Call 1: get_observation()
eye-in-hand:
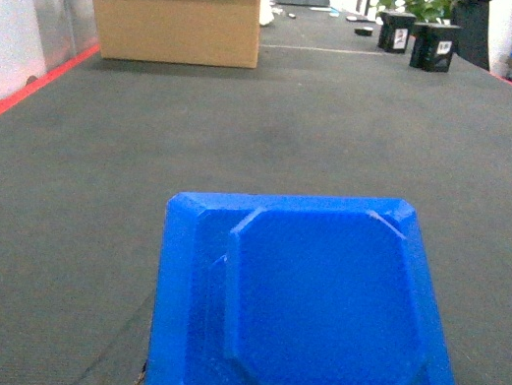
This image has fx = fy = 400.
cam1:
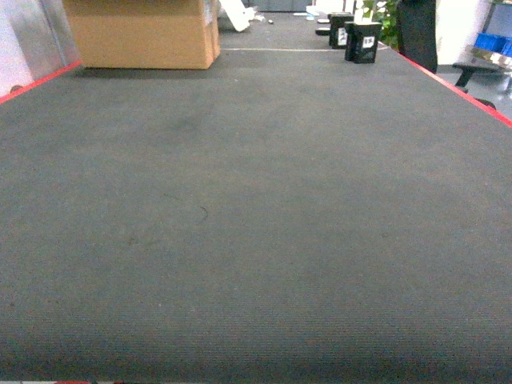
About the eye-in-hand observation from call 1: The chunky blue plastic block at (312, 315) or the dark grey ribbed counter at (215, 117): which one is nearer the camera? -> chunky blue plastic block
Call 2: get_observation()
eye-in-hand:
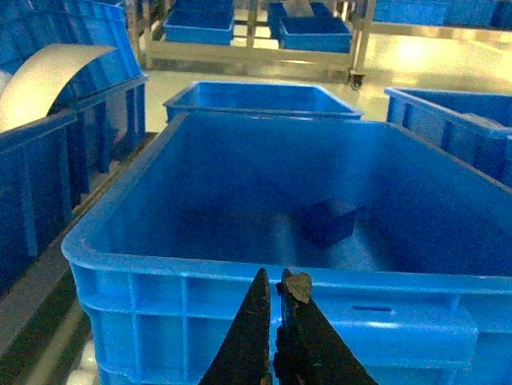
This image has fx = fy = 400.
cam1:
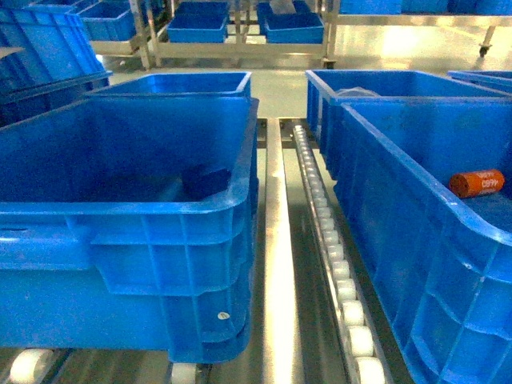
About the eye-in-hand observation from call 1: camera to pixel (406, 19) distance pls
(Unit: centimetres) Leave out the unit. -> 145.5
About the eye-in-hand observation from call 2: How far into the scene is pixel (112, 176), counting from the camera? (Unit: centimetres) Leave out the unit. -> 74.6
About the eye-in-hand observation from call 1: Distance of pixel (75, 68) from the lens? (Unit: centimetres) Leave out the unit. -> 105.9
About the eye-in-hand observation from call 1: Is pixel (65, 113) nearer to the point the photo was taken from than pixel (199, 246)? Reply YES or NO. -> NO
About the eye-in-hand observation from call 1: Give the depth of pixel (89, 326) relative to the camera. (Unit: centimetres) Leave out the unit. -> 34.4
